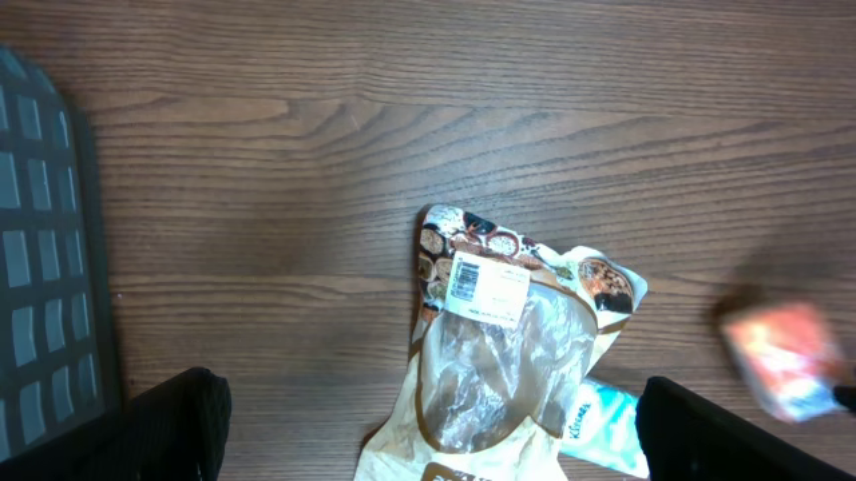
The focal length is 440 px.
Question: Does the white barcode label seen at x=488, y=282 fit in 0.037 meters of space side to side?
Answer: no

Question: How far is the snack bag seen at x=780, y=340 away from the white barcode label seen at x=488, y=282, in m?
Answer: 0.217 meters

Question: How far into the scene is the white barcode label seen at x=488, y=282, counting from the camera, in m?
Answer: 0.270 meters

